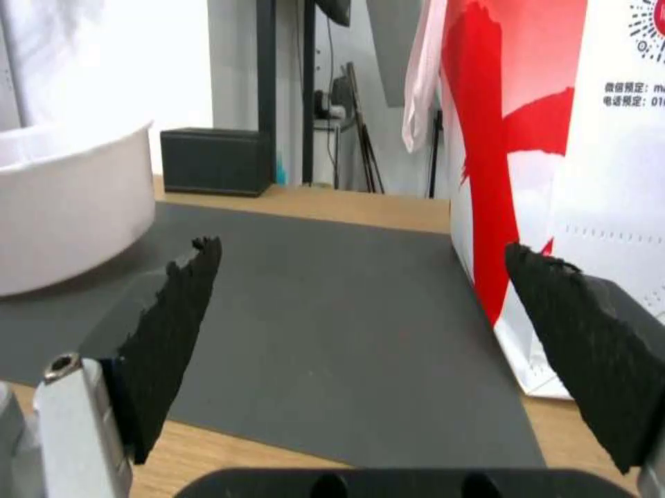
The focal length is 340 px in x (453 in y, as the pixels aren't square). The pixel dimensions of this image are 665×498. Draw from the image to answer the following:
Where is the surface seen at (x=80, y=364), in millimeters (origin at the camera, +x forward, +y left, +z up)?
(69, 52, -18)

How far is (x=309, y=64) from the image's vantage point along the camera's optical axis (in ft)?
4.44

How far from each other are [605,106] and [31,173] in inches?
17.48

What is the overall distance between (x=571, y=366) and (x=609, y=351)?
1.4 cm

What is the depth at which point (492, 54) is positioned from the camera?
9.56 inches

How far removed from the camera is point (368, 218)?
0.61 metres

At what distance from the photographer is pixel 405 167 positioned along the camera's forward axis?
2.97 meters

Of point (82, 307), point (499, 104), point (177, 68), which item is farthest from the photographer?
point (177, 68)

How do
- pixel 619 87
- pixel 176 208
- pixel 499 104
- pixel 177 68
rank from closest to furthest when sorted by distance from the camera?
pixel 619 87 < pixel 499 104 < pixel 176 208 < pixel 177 68

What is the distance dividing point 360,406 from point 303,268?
0.21 m

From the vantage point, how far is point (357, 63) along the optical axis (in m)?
2.81

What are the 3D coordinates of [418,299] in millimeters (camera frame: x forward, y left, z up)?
(364, -92, -41)

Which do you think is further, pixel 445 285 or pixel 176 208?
pixel 176 208

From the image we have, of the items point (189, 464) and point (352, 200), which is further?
point (352, 200)

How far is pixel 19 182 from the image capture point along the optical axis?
11.84 inches

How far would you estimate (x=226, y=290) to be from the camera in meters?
0.37

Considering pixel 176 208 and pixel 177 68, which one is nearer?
pixel 176 208

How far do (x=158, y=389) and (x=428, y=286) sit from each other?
343 millimetres

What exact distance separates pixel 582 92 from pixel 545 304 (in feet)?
0.51

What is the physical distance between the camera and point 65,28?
817mm

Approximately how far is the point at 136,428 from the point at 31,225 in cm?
34.6

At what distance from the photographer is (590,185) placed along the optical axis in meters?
0.20

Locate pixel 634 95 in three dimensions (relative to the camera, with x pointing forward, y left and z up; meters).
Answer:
(0.192, -0.172, 0.067)
